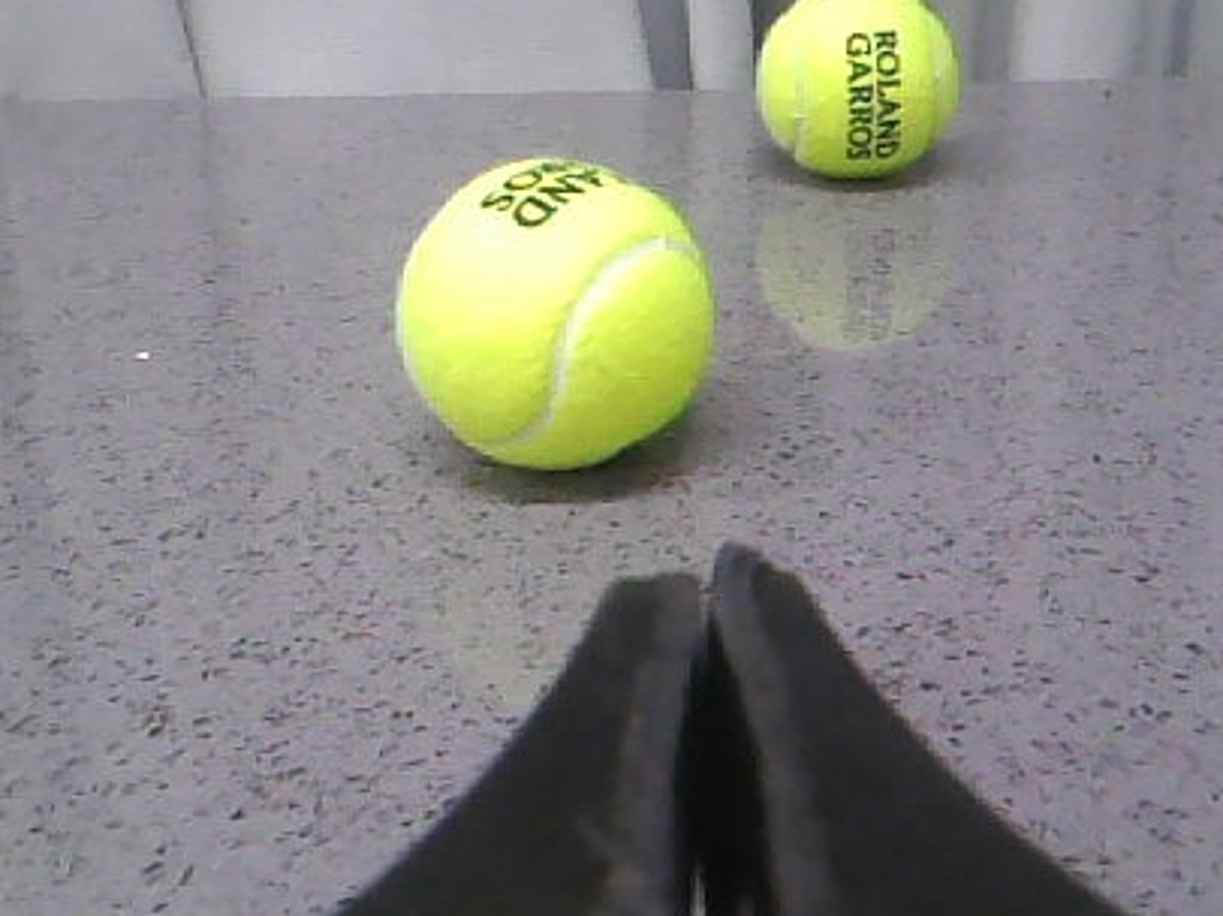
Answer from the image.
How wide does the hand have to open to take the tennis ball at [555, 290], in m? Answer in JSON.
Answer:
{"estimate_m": 0.067}
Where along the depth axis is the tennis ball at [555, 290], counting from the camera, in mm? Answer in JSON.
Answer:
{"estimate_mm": 295}
